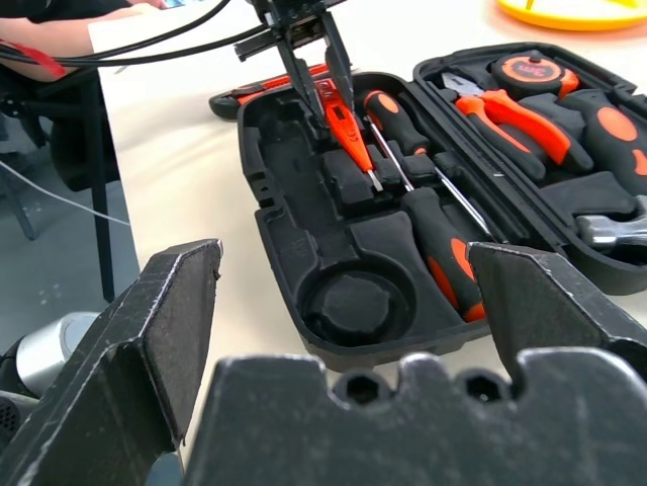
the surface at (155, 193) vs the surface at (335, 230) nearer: The surface at (335, 230)
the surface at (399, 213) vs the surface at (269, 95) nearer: The surface at (399, 213)
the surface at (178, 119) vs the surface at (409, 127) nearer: The surface at (409, 127)
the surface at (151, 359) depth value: 6.1 cm
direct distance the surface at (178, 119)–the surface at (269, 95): 10.1 cm
